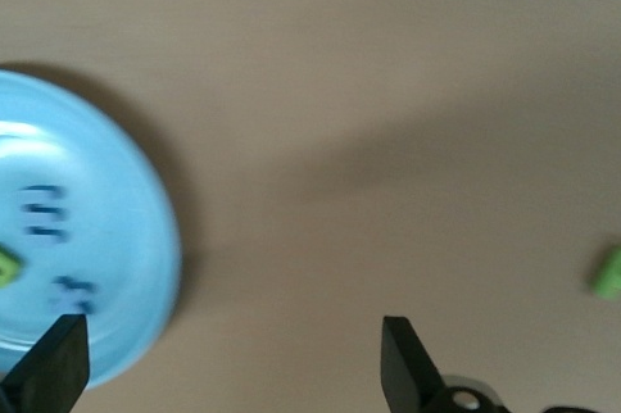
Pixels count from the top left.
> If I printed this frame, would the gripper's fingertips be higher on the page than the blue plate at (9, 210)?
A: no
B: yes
A
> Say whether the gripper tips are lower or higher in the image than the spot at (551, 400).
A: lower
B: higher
B
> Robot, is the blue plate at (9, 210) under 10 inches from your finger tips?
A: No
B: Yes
B
